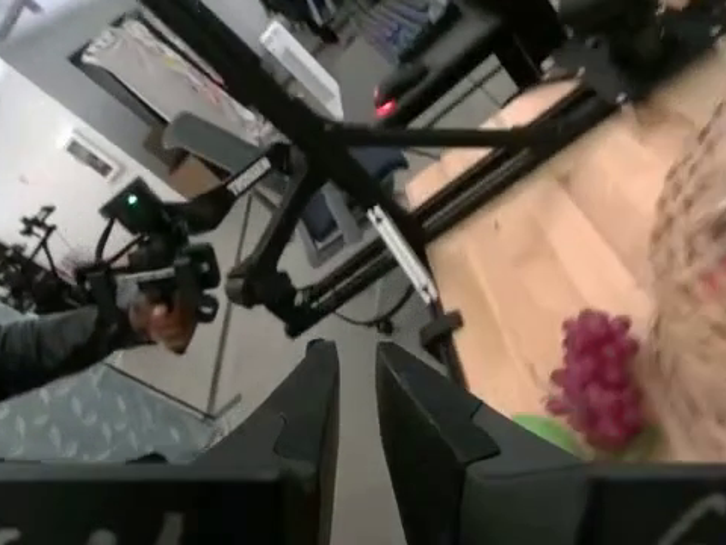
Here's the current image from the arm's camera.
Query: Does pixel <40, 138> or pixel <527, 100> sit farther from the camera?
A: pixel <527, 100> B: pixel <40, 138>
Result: B
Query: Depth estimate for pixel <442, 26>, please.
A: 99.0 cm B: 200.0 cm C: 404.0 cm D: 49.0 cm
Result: A
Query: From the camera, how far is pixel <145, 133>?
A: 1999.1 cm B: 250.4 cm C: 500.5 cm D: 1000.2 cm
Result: C
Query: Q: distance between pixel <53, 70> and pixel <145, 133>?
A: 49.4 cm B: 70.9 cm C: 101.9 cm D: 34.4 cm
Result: C
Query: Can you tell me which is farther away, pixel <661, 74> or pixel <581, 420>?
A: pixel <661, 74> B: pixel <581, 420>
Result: A
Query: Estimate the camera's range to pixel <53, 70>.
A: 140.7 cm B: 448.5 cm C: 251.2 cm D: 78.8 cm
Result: B
